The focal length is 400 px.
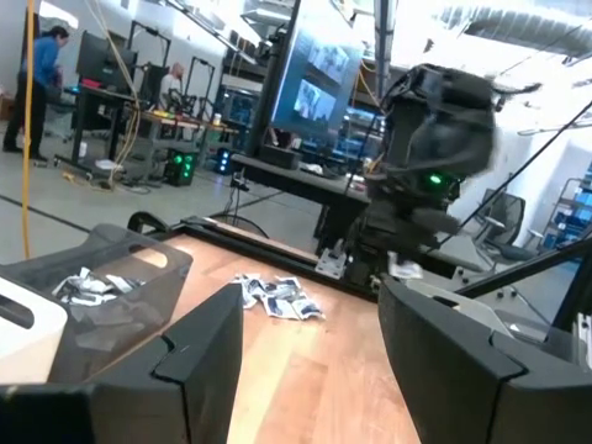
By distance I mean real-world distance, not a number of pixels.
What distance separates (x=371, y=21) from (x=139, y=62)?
9.292ft

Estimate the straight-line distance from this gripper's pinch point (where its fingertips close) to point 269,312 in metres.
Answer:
0.483

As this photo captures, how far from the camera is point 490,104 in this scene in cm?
52.3

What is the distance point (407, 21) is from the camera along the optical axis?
15.441ft

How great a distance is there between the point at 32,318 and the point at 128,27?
5.476 m

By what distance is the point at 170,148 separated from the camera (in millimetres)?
4995

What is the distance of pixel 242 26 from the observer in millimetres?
5125

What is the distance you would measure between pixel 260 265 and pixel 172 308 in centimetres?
31.3

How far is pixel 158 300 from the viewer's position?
416mm

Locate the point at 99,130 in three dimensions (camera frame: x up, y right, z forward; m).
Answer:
(1.048, -2.248, 4.424)

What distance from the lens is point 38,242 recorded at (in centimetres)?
243.4

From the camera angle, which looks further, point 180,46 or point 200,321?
point 180,46

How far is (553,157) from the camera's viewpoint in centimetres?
467.8

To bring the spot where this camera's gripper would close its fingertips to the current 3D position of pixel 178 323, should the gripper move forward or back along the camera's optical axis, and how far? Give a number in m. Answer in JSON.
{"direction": "back", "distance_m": 0.032}

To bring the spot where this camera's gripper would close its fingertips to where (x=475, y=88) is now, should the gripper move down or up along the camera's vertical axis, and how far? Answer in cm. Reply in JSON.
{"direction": "up", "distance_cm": 19.2}

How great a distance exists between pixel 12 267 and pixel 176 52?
17.406ft

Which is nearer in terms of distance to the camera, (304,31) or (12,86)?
(304,31)

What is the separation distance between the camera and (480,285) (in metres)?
0.729

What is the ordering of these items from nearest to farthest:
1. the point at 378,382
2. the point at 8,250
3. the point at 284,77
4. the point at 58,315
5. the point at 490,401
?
1. the point at 490,401
2. the point at 58,315
3. the point at 378,382
4. the point at 284,77
5. the point at 8,250

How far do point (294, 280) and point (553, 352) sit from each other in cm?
41.0

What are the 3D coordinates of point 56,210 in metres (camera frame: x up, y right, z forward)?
(0.093, -1.902, 3.040)

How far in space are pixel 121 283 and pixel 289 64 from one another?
34.20 inches

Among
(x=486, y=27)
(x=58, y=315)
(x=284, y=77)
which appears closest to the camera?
(x=58, y=315)

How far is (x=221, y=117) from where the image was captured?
5265 mm

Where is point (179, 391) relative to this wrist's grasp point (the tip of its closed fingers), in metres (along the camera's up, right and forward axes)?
(-0.004, -0.020, -0.053)

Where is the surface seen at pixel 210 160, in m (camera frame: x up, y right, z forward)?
(0.845, -1.197, 5.495)

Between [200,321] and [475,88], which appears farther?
[475,88]
